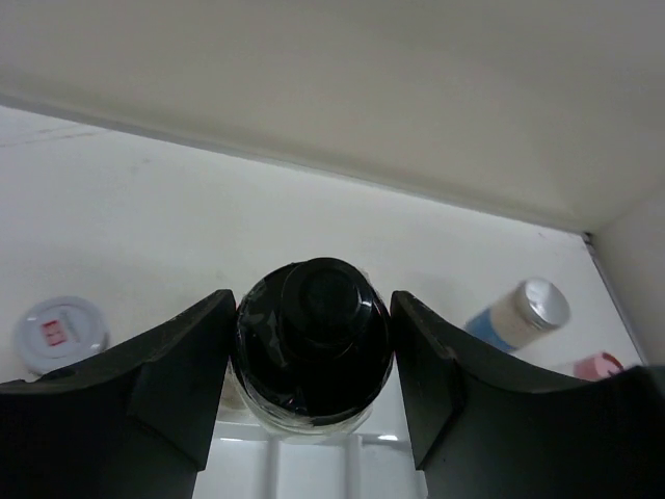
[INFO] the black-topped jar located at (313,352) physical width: 5.4 cm
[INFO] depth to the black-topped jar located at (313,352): 12.1 cm
